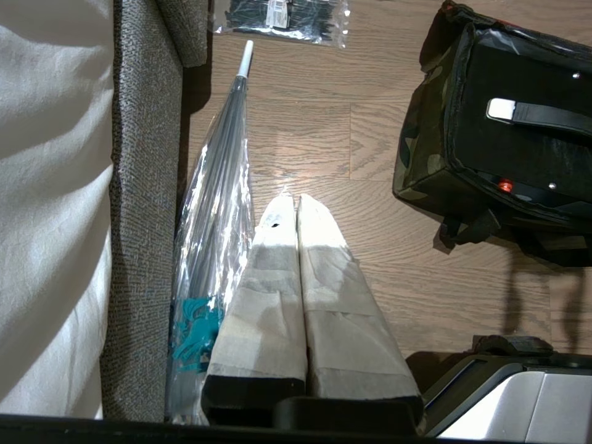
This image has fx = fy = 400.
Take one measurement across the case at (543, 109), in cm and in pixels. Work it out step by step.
Physical size ≈ 28.9 cm
Edges: (510, 241), (561, 38)
Size in the image = sqrt((561 - 510)^2 + (241 - 38)^2) = 209 px
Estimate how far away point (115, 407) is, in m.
0.334
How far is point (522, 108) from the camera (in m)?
0.489
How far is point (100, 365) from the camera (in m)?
0.303
